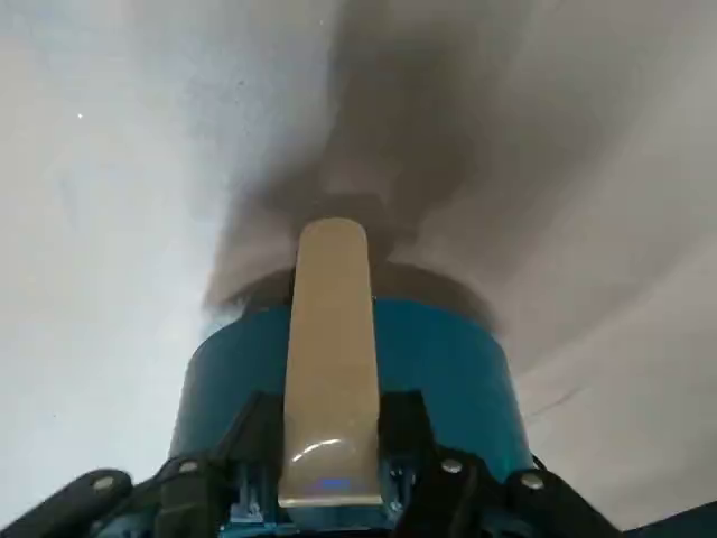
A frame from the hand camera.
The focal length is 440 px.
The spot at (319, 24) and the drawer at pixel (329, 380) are 13 cm apart.
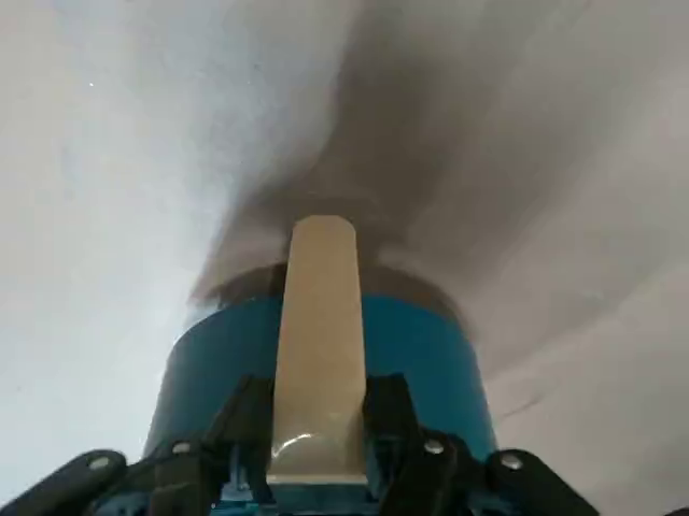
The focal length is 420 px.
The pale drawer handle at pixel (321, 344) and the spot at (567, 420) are 39 cm apart.
